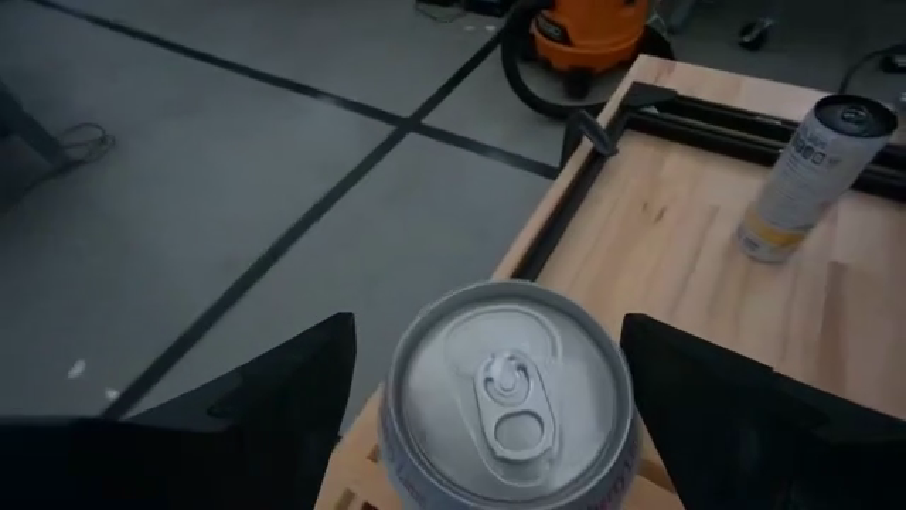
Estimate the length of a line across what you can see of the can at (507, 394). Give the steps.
Physical size ~ 5.1 cm
Edges: (384, 394), (632, 394)
Size in the image = 632 - 384 = 248 px
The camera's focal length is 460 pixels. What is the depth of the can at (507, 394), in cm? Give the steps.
Depth = focal length * physical size / size in the image = 460 * 5.1 / 248 = 9.5 cm
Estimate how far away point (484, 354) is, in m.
0.097
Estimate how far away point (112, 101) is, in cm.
238.7
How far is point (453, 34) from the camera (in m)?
2.544
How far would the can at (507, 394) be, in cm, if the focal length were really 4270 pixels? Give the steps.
Depth = focal length * physical size / size in the image = 4270 * 5.1 / 248 = 87.8 cm
